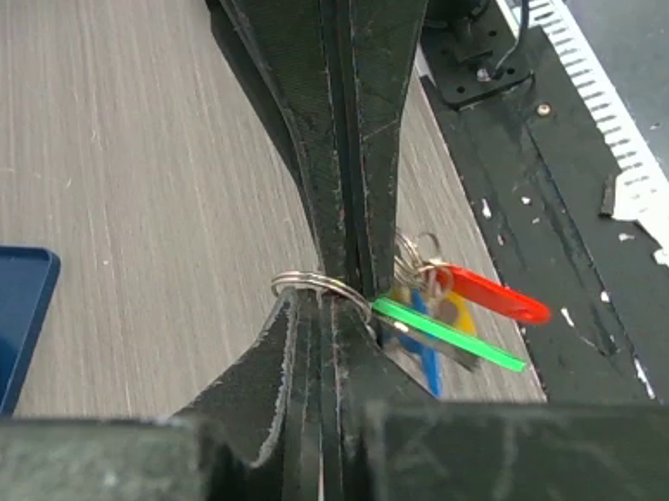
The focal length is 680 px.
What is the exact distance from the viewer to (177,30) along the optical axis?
63.9 cm

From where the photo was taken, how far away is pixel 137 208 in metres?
0.57

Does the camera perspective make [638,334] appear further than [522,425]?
Yes

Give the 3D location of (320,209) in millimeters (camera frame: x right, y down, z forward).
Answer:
(-3, -8, 134)

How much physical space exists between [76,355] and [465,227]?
1.027 feet

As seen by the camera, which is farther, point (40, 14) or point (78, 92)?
point (40, 14)

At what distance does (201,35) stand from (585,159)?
0.36 meters

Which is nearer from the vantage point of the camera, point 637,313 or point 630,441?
point 630,441

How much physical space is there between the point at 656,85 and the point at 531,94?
0.09 meters

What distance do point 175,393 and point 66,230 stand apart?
0.19 metres

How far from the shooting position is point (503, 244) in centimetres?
47.2

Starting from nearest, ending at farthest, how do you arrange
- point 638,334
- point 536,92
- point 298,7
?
point 298,7 → point 638,334 → point 536,92

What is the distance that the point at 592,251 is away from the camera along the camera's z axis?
451 millimetres

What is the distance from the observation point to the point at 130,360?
516 millimetres

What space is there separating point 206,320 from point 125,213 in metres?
0.13

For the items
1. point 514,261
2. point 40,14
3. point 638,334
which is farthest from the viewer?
point 40,14

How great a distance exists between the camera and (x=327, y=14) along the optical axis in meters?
0.11

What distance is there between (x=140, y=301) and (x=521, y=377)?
0.29 meters

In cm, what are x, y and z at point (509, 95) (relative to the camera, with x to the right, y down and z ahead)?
(13.3, -11.8, 51.3)

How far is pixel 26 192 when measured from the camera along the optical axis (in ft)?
2.00

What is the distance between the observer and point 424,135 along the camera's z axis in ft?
1.71

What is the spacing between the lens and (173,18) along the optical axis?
647mm

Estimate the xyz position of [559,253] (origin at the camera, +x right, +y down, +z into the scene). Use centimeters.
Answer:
(15.2, 0.2, 45.8)
